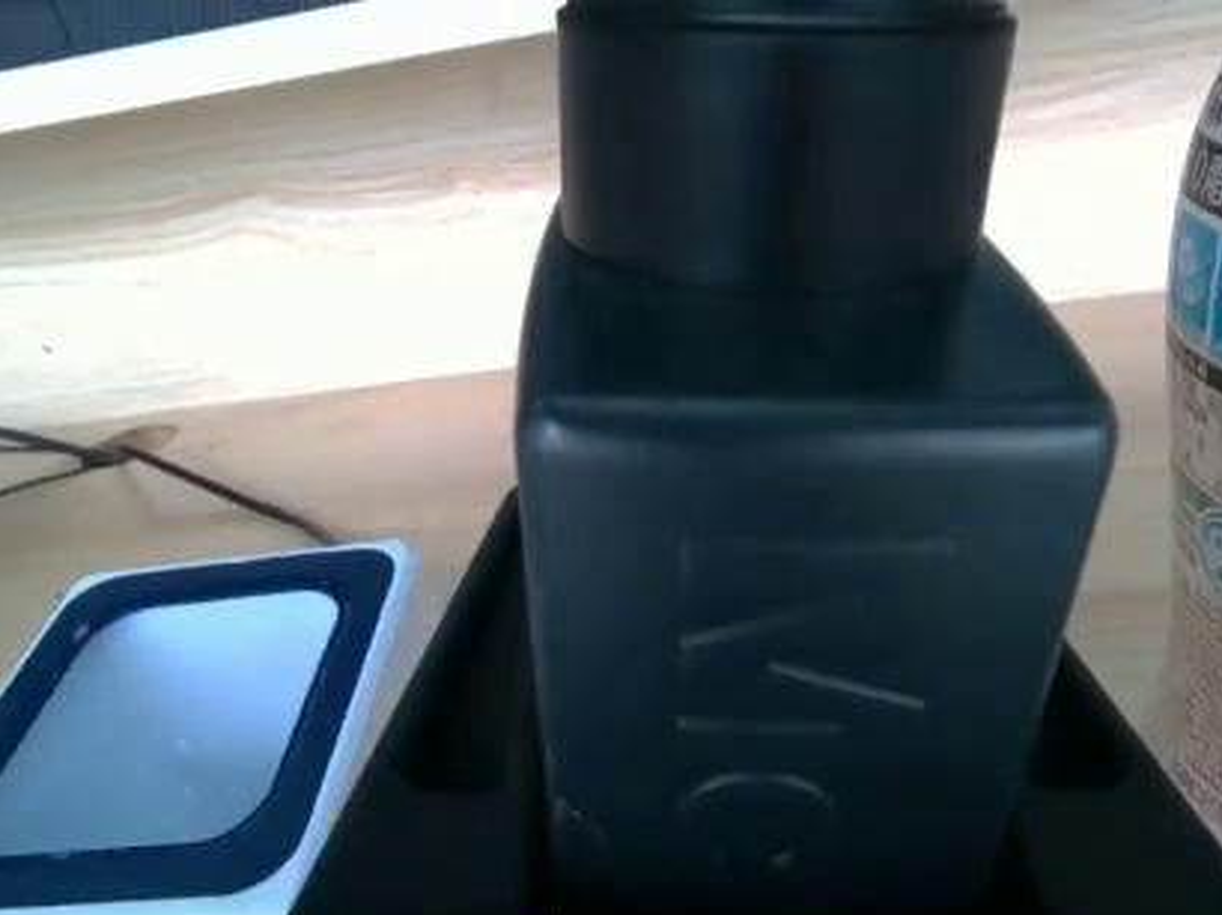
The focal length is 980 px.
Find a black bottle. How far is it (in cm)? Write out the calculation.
Location: (818, 412)
Edges: (523, 481), (1104, 481)
Span in pixels = 1104 - 523 = 581 px
True span ~ 3.5 cm
Distance = focal length * true span / span in pixels = 980 * 3.5 / 581 = 5.9 cm
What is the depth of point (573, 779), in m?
0.070
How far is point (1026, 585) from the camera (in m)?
0.062
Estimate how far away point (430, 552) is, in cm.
37.0
